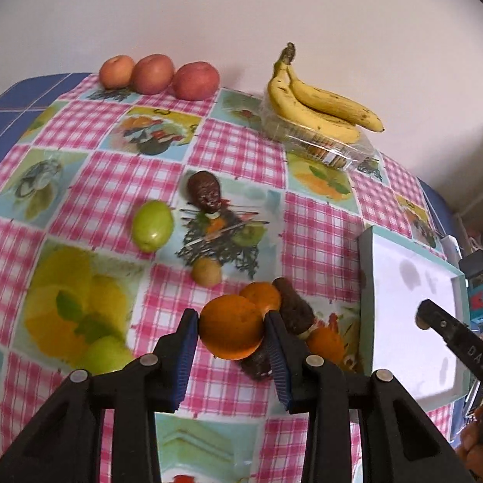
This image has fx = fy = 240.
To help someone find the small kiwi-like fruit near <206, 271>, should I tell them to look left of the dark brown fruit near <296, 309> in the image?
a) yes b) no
a

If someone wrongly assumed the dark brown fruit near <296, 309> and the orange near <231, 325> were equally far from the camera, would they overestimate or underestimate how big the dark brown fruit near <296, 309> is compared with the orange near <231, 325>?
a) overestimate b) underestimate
b

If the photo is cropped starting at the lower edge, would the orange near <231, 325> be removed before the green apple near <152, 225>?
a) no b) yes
b

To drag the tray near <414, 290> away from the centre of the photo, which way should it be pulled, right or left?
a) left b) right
b

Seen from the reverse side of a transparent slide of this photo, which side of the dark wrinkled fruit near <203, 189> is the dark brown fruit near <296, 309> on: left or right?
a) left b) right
a

